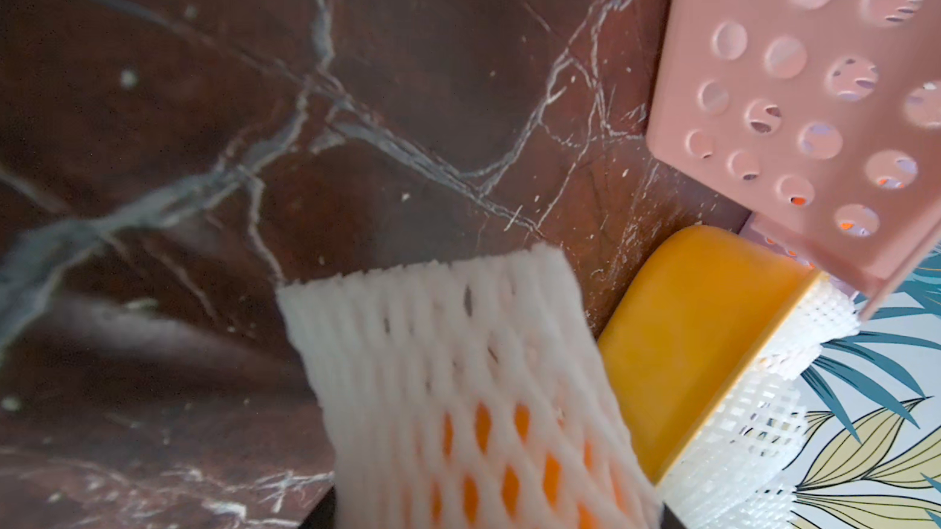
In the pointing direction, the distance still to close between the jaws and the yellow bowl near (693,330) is 92 mm.
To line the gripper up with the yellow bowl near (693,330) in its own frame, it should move 95 mm right and 22 mm down.
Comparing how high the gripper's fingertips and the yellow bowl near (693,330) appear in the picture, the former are lower.
